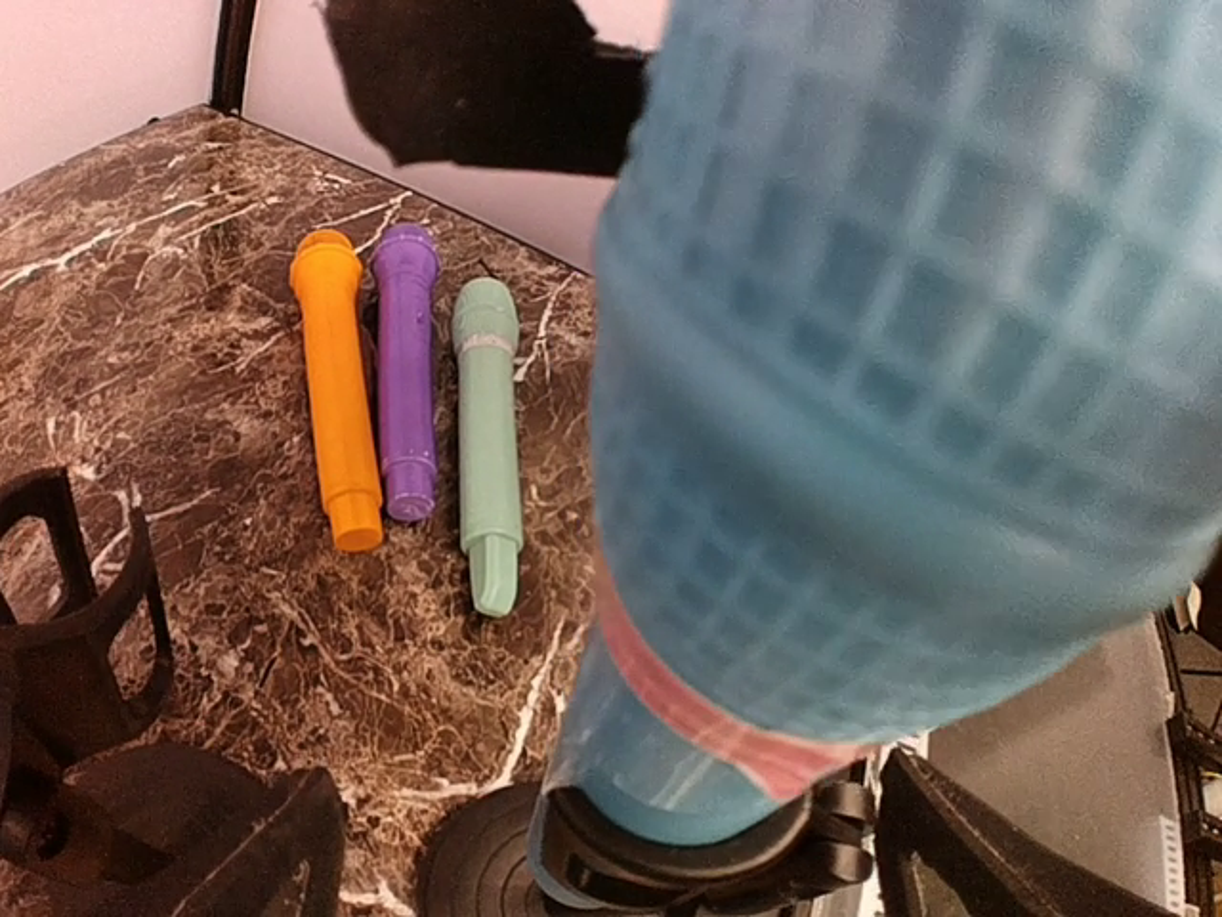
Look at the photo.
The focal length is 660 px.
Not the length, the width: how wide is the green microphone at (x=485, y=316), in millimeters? 32
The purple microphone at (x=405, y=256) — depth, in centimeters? 41.6
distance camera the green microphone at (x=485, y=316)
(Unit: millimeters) 407
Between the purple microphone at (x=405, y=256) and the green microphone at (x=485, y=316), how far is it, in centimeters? 7.4
